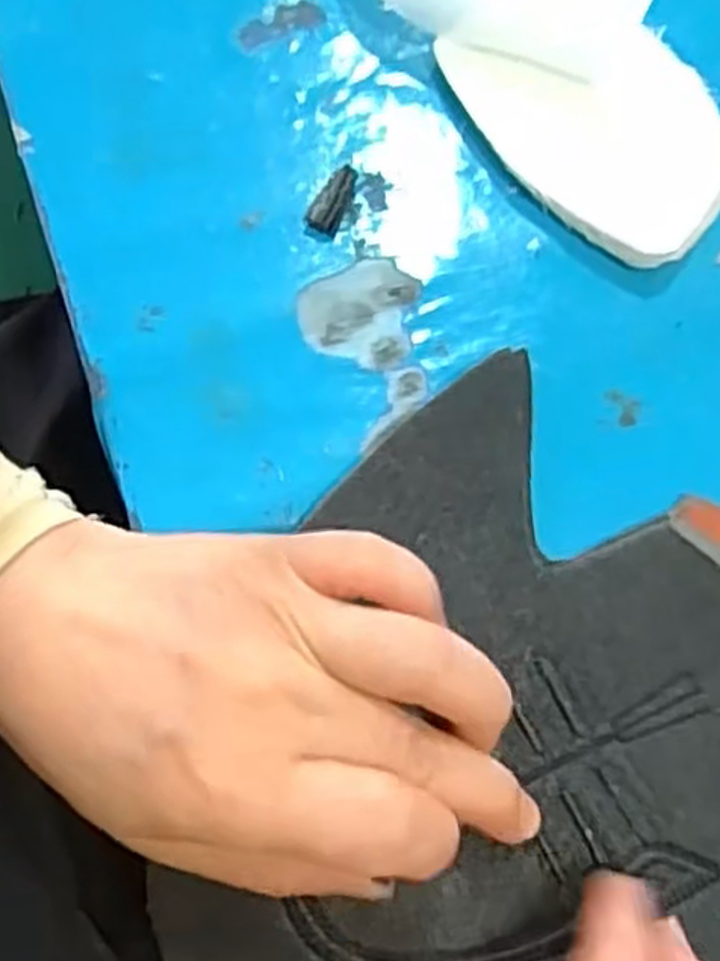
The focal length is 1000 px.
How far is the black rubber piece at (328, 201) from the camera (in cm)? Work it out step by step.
Opposite edges: (357, 170), (310, 234)
Real span ≈ 2.4 cm
Span in the image = √((357 − 310)² + (234 − 170)²) = 79 px
Depth = focal length × real span / span in the image = 1000 × 2.4 / 79 = 30.4 cm
